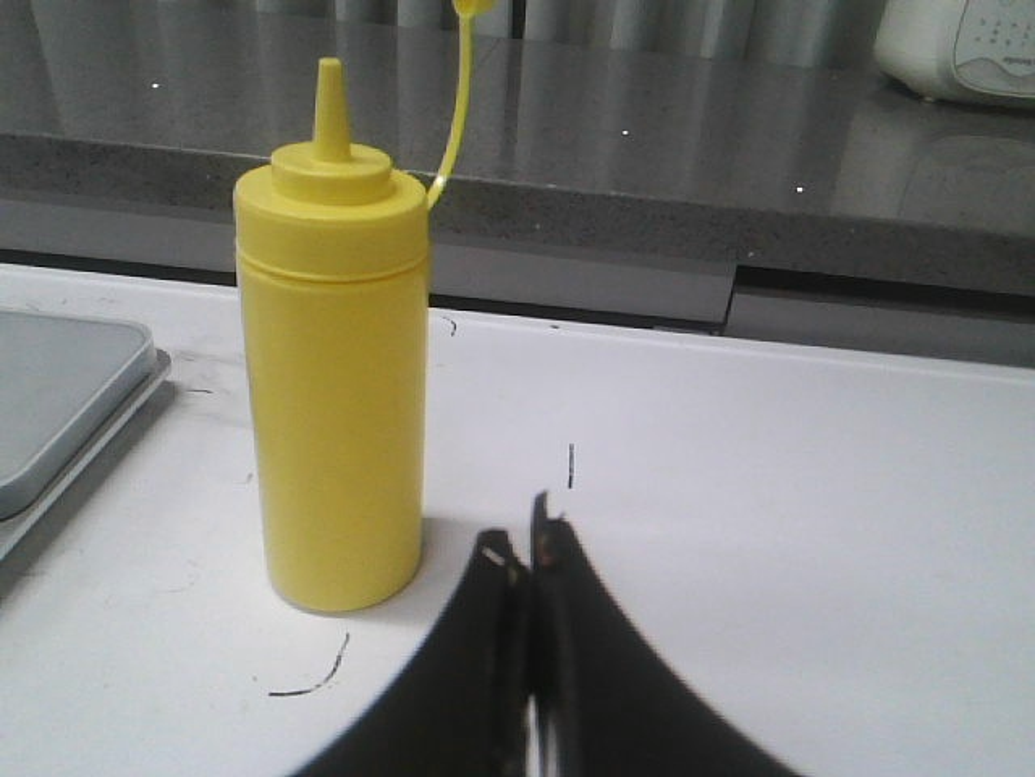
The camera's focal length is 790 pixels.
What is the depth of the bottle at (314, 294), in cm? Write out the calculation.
Real size ~ 6.0 cm
Edge pixels: (239, 285), (427, 309)
Size in pixels = sqrt((427 - 239)**2 + (309 - 285)**2) = 190 px
Depth = focal length * real size / size in pixels = 790 * 6.0 / 190 = 24.9 cm
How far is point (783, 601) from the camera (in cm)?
33.6
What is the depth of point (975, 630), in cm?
33.0
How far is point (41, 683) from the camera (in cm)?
27.4
